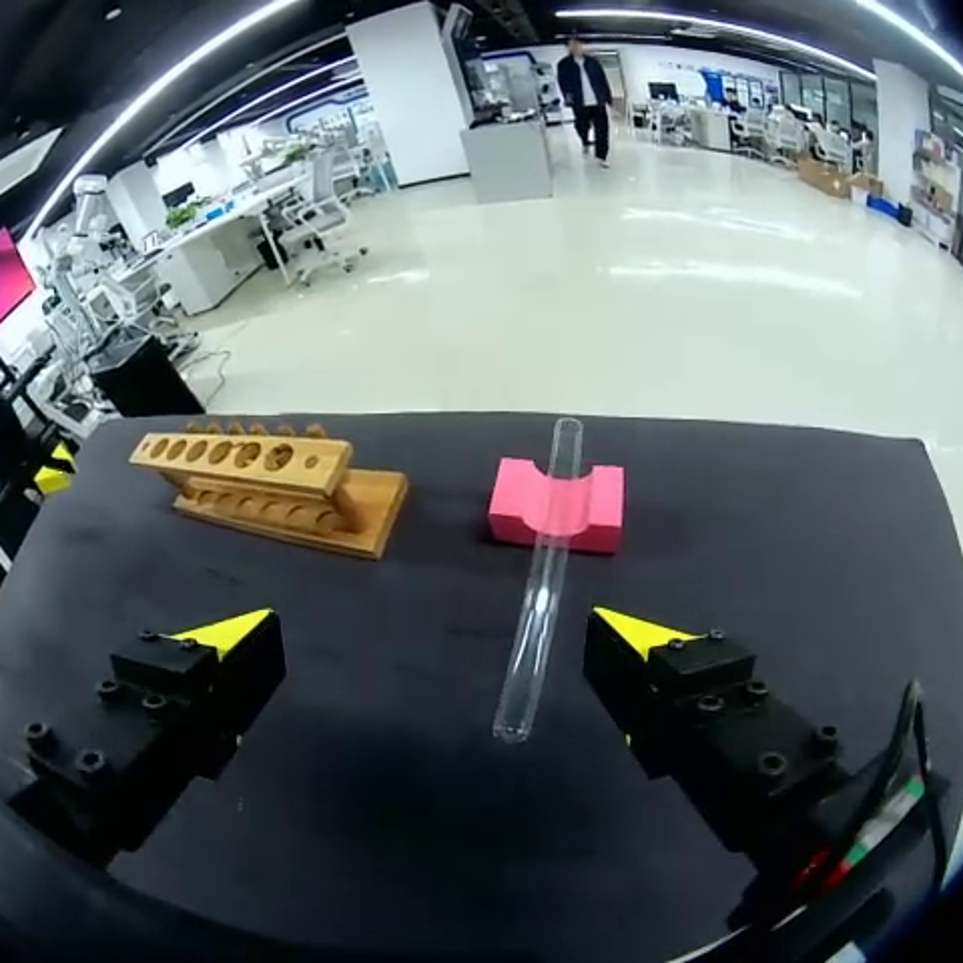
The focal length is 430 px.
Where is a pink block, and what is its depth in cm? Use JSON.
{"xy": [588, 502], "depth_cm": 23.9}
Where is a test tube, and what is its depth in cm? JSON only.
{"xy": [526, 667], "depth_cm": 21.9}
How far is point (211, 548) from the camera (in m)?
0.330
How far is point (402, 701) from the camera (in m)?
0.220
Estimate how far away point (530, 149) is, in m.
2.752
